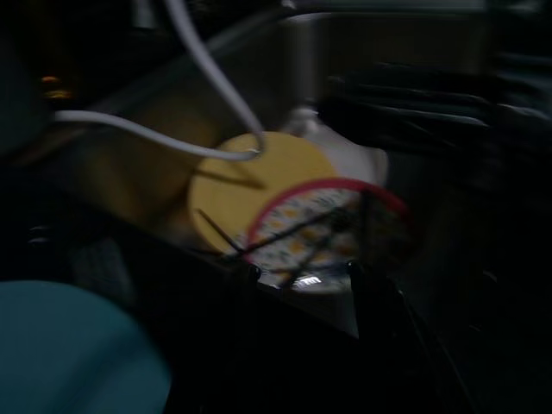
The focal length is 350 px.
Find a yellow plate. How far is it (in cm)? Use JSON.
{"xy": [230, 190], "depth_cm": 49.6}
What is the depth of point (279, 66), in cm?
56.6
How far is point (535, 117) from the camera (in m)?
0.121
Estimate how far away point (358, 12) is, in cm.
53.7
